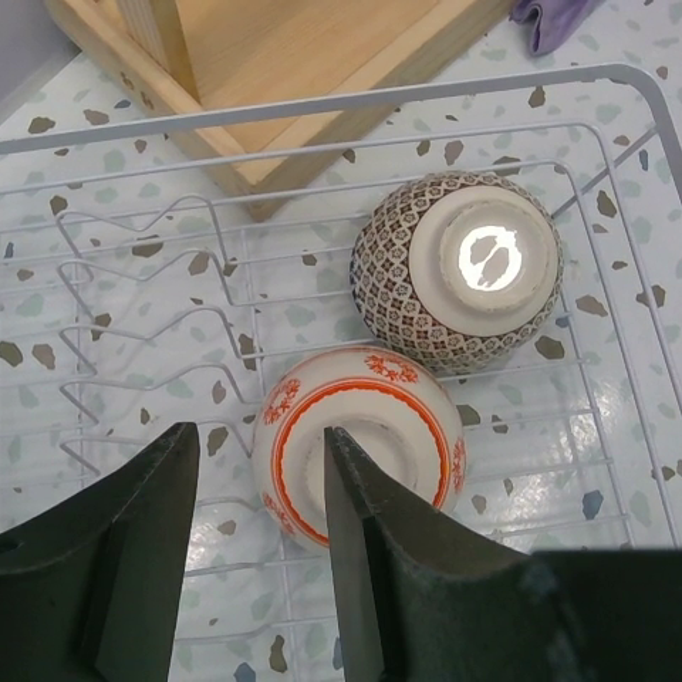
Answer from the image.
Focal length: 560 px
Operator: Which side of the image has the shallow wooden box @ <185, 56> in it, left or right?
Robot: Left.
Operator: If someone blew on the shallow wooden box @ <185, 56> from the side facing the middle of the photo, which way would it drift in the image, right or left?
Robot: Left.
